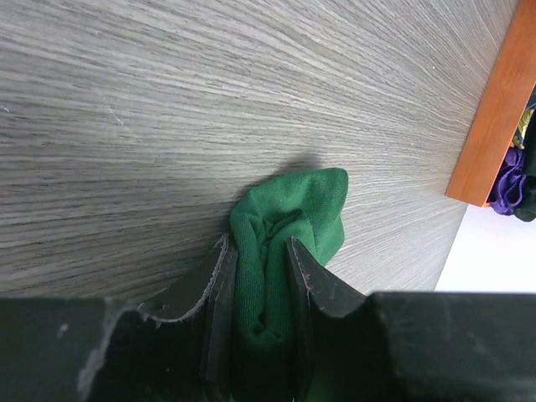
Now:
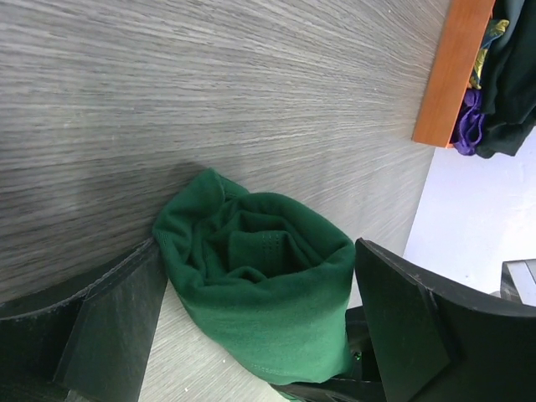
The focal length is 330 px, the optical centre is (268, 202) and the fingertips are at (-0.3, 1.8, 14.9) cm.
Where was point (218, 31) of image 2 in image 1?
[253, 84]
